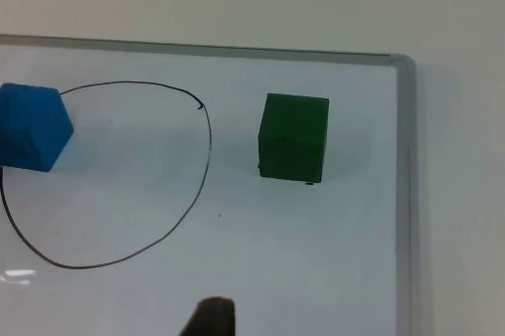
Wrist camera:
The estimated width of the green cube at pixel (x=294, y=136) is 2.0 inches.
